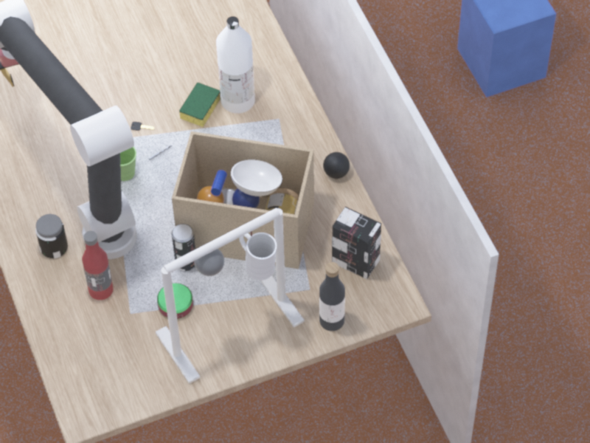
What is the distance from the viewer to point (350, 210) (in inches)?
163.51

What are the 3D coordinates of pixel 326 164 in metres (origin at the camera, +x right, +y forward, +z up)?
(0.078, 4.363, 0.142)

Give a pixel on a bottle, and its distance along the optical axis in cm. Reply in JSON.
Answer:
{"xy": [332, 300], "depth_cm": 404.0}

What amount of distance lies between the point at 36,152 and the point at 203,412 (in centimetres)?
99.3

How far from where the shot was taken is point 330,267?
3.980 metres

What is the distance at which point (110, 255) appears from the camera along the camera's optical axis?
4.261m

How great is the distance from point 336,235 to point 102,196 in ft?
1.835

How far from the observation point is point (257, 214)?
409.2 cm

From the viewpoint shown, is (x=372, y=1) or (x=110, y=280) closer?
(x=110, y=280)

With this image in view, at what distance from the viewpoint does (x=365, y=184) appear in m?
4.922

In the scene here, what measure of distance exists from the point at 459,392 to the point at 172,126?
1042 mm

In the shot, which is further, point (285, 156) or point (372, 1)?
point (372, 1)

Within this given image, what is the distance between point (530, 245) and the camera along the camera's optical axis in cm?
532.5

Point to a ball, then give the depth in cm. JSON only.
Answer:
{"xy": [336, 165], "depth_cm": 435.1}

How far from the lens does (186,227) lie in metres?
4.164

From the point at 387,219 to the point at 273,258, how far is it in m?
0.964

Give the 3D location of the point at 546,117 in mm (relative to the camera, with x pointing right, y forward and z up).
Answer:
(801, 5599, 332)

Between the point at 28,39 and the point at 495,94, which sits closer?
the point at 28,39

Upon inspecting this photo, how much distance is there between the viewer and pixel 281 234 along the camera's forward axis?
395.4 cm
